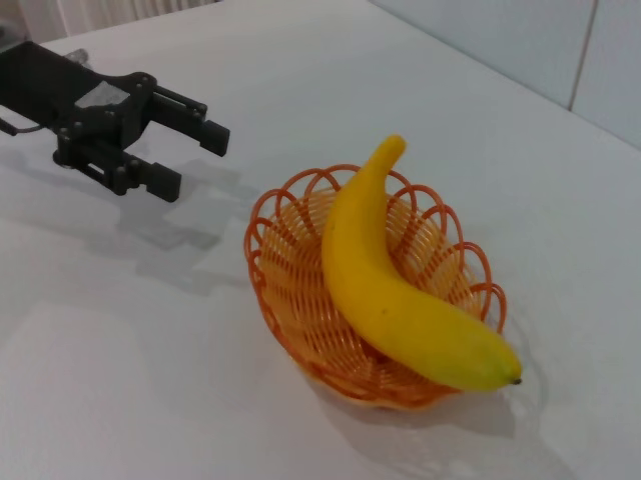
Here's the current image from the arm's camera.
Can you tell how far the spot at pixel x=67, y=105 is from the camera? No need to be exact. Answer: 0.33 m.
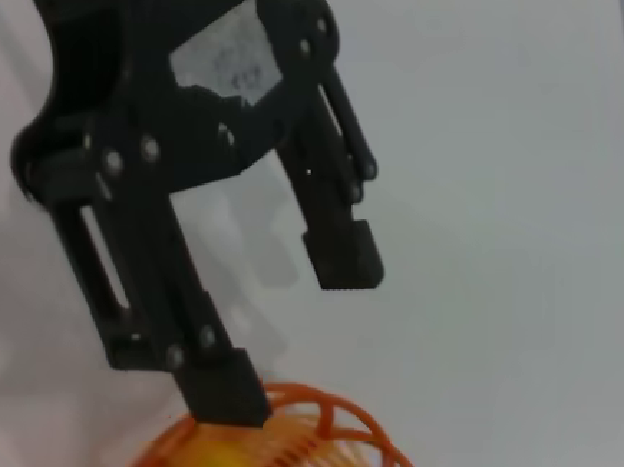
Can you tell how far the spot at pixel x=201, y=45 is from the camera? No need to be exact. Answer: 0.15 m.
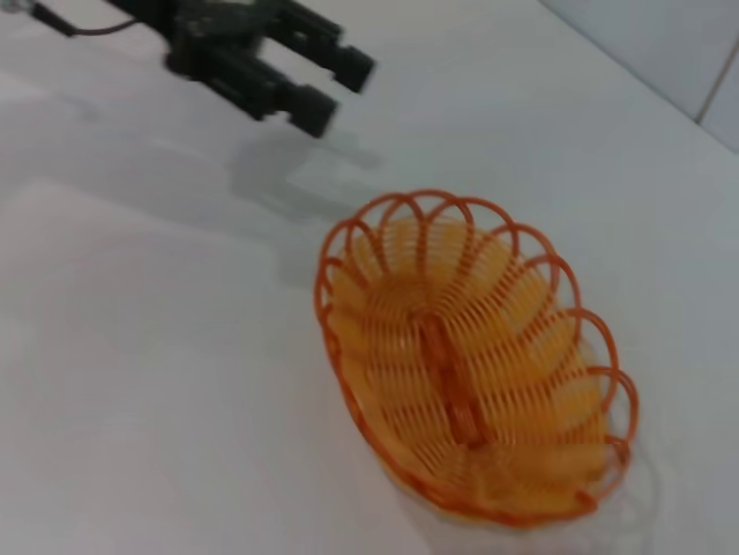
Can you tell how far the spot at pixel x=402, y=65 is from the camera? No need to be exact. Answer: 0.51 m.
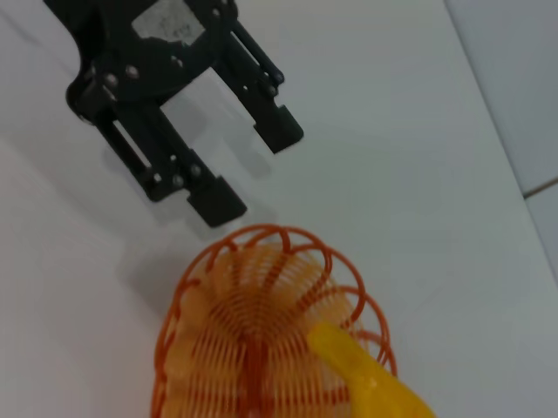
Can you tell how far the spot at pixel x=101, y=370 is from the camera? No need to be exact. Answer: 0.25 m.
